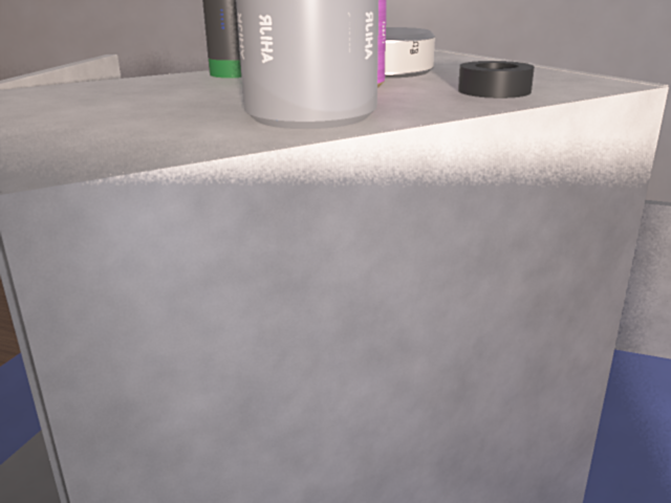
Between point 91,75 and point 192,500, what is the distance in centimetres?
47.1

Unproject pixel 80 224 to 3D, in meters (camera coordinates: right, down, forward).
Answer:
(-0.120, -0.013, 0.294)

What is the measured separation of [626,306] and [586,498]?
0.391m

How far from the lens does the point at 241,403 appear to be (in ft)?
1.252

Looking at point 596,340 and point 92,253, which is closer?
point 92,253

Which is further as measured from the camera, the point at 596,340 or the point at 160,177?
the point at 596,340

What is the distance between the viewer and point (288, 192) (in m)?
0.345

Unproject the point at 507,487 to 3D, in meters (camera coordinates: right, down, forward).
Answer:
(0.160, 0.219, 0.577)

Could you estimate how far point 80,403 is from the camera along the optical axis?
32.7 cm

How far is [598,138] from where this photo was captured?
1.520ft

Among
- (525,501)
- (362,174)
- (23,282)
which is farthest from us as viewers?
(525,501)

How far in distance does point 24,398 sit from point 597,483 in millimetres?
867

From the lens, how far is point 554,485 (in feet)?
2.037

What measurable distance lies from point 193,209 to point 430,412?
10.24 inches

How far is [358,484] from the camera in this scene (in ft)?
1.528

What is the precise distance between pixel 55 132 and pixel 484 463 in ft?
1.405

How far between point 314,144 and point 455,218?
125 mm

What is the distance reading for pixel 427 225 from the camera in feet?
1.335

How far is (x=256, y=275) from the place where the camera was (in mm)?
353

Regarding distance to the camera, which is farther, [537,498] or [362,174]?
[537,498]

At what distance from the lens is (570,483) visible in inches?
25.10

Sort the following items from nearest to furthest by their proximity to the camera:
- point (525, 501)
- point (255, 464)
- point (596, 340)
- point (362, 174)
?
point (362, 174)
point (255, 464)
point (596, 340)
point (525, 501)

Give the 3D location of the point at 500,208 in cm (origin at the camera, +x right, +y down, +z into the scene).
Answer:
(11.6, -3.0, 43.6)
